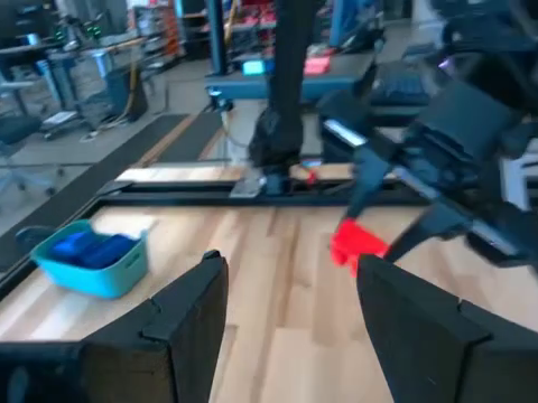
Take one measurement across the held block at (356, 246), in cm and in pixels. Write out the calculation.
Actual size ≈ 3.2 cm
Edge pixels: (343, 266), (368, 230)
Size in the image = √((368 − 343)² + (266 − 230)²) = 44 px
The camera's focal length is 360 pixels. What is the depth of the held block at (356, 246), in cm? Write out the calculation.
Depth = focal length × actual size / size in the image = 360 × 3.2 / 44 = 26.2 cm
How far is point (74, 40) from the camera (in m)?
4.02
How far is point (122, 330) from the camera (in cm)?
6.1
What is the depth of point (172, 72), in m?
5.18
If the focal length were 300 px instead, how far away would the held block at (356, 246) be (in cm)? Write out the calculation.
Depth = focal length × actual size / size in the image = 300 × 3.2 / 44 = 21.8 cm
